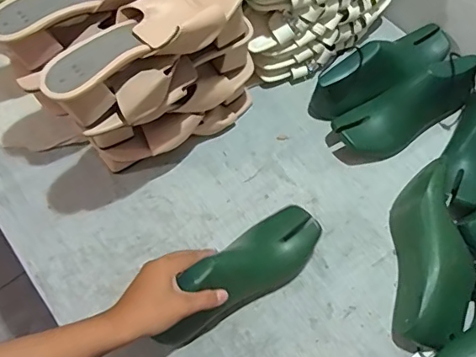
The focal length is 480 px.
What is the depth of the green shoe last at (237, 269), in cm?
56.9
